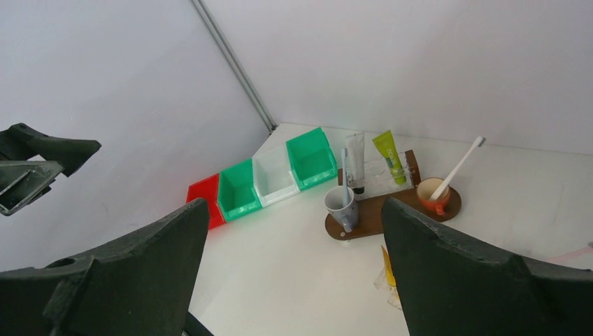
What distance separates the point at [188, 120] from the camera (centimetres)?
98.8 cm
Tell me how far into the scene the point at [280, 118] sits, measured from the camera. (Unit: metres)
1.191 m
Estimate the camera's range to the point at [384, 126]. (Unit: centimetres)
89.6 cm
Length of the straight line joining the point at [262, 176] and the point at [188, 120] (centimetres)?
31.0 cm
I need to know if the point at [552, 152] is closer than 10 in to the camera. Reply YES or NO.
NO
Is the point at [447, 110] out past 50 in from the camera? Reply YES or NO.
NO
